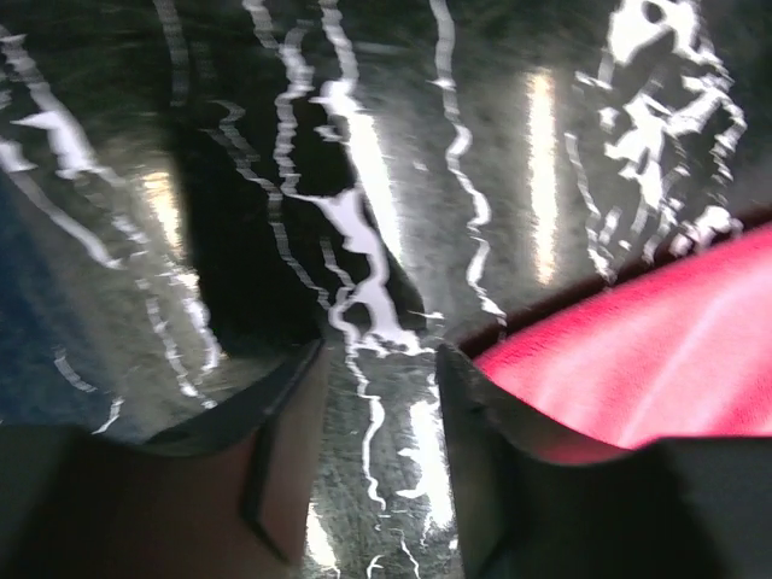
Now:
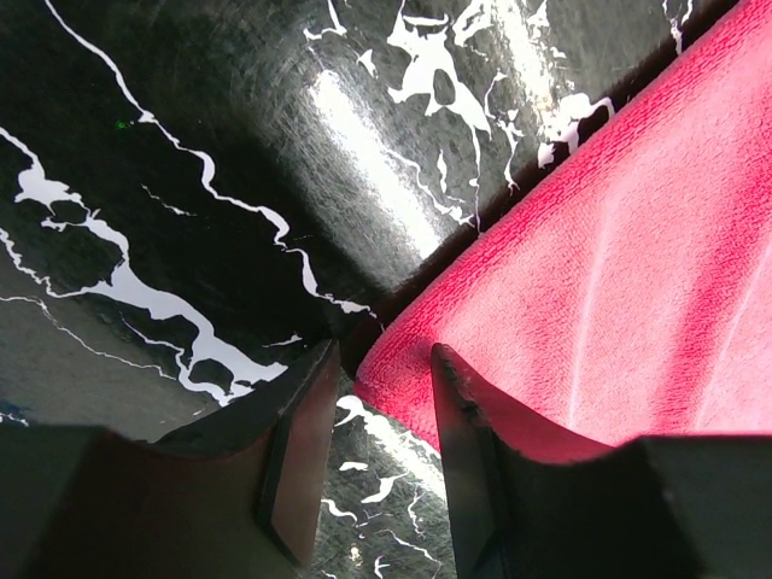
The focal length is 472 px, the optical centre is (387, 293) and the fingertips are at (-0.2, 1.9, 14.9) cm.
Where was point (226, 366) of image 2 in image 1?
[374, 315]
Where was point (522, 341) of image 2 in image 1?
[599, 393]
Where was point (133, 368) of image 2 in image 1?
[301, 285]
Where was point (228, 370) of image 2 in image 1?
[373, 321]
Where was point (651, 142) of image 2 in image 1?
[763, 267]
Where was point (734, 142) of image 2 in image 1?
out of view
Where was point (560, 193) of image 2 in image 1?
[688, 278]
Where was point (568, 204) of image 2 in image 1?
[692, 290]
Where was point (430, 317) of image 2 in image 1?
[553, 339]
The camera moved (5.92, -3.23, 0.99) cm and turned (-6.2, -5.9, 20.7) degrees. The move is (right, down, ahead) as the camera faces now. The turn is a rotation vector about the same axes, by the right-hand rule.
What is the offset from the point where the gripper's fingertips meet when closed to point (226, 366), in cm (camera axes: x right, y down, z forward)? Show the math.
Same point in image 1: (374, 315)
Lens distortion: small
Corrected for the turn = (374, 315) rotated by (6.2, 5.9, -20.7) degrees = (421, 259)
Shift in x = 421 - 226 = 195 px
Pixels from centre = 421 - 387 = 34 px
Depth = (focal length × move right - pixels from centre × move ahead) / shift = (472 × 5.92 - 34 × 0.99) / 195 = (2794.24 - 33.66) / 195 = 2760.58 / 195 = 14.2 cm
Right of the camera = (x - centre x) × depth / focal length = (226 - 387) × 14.2 / 472 = -4.8 cm
Down from the camera = (y - centre y) × depth / focal length = (366 - 293) × 14.2 / 472 = 2.2 cm
Offset = (right, down, depth) - fingertips = (-4.8, 2.2, 14.2) - (-0.2, 1.9, 14.9) = (-4.6, 0.3, -0.7) cm
Between the fingers? maybe
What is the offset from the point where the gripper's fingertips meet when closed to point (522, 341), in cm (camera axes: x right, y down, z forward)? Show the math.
Same point in image 1: (599, 393)
Lens distortion: small
Corrected for the turn = (599, 393) rotated by (6.2, 5.9, -20.7) degrees = (671, 252)
Shift in x = 671 - 522 = 149 px
Pixels from centre = 671 - 387 = 284 px
Depth = (focal length × move right - pixels from centre × move ahead) / shift = (472 × 5.92 - 284 × 0.99) / 149 = (2794.24 - 281.16) / 149 = 2513.08 / 149 = 16.9 cm
Right of the camera = (x - centre x) × depth / focal length = (522 - 387) × 16.9 / 472 = 4.8 cm
Down from the camera = (y - centre y) × depth / focal length = (341 - 293) × 16.9 / 472 = 1.7 cm
Offset = (right, down, depth) - fingertips = (4.8, 1.7, 16.9) - (-0.2, 1.9, 14.9) = (5.0, -0.2, 2.0) cm
Between the fingers? no
